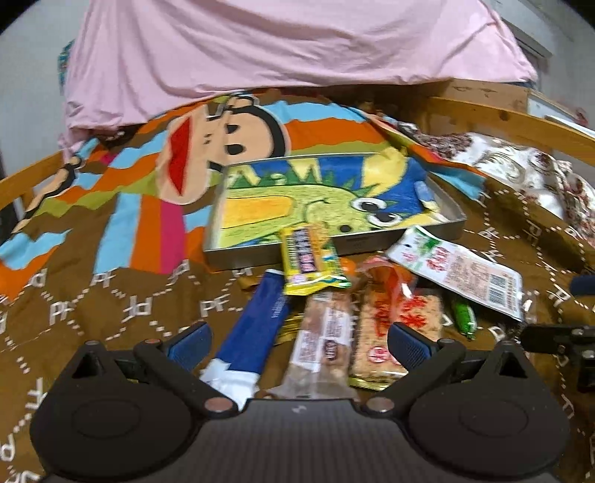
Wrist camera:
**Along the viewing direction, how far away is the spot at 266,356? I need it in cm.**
Approximately 20.1 cm

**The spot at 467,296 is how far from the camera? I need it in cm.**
Approximately 22.1 cm

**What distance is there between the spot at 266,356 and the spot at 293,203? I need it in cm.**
Approximately 29.0 cm

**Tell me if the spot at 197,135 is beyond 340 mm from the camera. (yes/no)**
Yes

